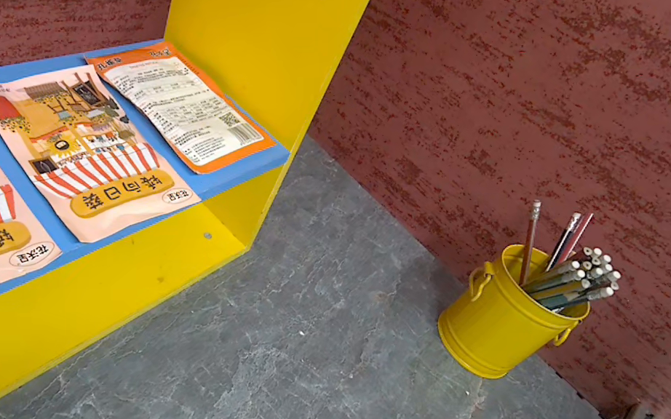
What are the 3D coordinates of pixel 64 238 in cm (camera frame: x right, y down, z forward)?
(-18.1, 1.7, 29.7)

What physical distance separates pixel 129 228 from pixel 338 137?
1.838 ft

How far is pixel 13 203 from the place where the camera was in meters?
0.294

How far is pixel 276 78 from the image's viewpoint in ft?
1.565

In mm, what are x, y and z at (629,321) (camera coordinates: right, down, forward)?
(334, 131, 694)

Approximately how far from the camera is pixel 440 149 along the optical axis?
2.532 feet

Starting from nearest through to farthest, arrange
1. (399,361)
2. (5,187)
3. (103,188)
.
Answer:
(5,187)
(103,188)
(399,361)

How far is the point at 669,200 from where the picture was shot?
645 mm

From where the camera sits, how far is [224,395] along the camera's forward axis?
433mm

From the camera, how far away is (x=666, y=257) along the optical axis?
65.8 centimetres

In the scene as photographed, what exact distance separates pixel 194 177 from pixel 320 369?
233 mm

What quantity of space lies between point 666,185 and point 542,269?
148mm

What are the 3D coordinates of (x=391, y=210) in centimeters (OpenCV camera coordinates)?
(7.8, 0.5, 84.3)

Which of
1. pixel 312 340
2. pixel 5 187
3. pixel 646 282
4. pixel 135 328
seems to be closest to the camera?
pixel 5 187

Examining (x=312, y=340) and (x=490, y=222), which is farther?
(x=490, y=222)

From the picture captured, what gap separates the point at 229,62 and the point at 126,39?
0.274 metres

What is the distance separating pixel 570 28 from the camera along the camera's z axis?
0.655 meters

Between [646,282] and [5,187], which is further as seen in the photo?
[646,282]

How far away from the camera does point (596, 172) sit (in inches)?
26.58

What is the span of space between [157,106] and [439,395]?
1.337 ft

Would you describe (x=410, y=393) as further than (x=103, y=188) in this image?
Yes

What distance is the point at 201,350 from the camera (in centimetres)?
45.3

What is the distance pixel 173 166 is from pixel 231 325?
177 mm
